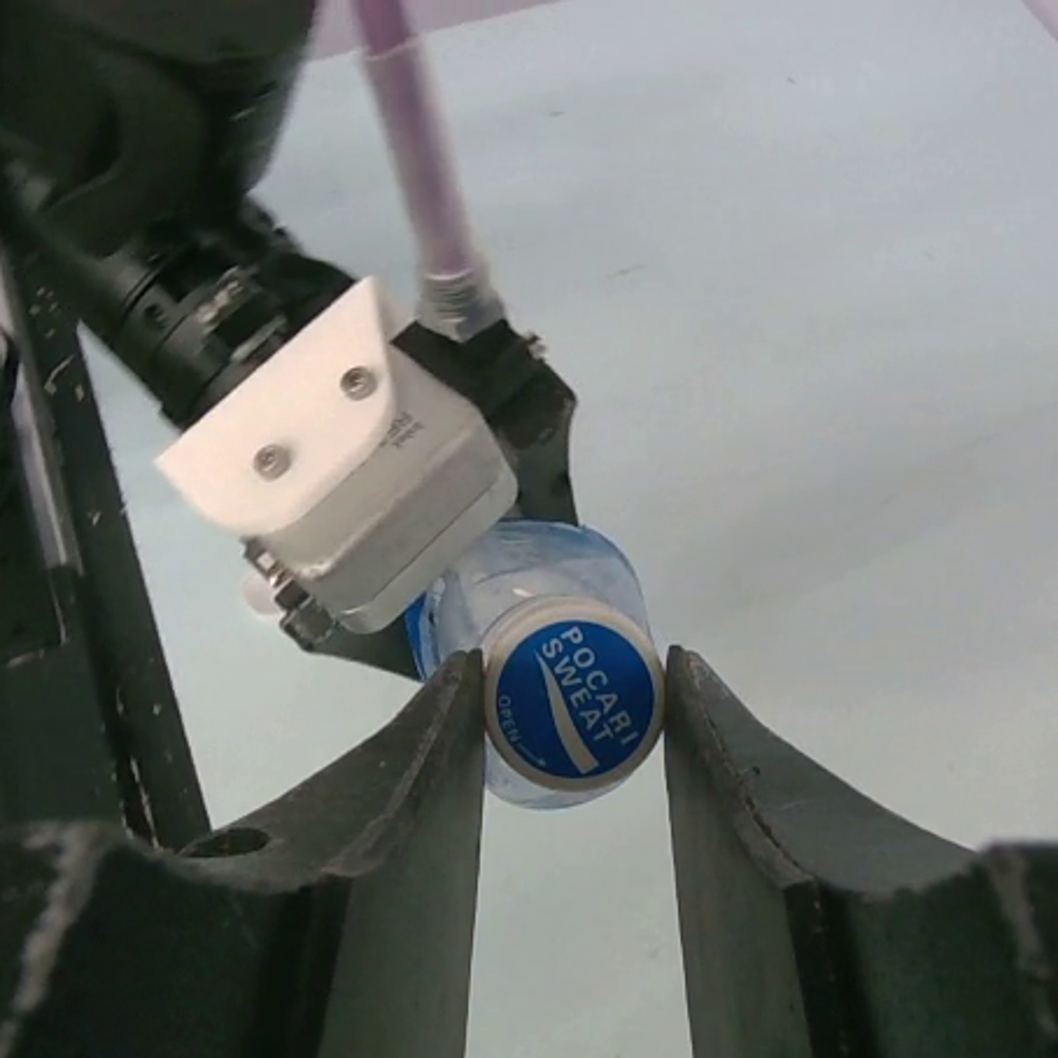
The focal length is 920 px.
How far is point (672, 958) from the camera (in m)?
0.401
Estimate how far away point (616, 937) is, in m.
0.403
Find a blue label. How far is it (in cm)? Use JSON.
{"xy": [576, 688], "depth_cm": 13.3}
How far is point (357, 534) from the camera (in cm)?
14.6
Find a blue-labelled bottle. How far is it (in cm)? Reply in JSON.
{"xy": [539, 616], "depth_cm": 13.4}
